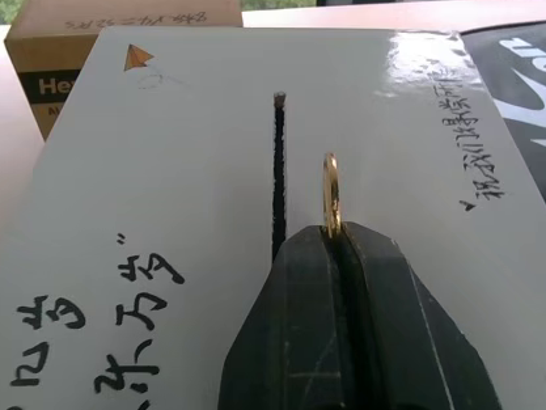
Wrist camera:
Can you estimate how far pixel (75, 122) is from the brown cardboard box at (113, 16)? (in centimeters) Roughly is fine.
19 cm.
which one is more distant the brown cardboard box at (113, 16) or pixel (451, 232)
The brown cardboard box at (113, 16).
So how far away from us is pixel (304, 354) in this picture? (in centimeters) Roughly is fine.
6 cm.
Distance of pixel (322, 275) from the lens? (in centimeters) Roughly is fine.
8 cm.
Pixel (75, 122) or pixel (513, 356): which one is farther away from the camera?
Pixel (75, 122).
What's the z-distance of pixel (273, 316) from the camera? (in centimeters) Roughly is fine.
7 cm.
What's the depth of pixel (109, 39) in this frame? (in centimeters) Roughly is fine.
17 cm.
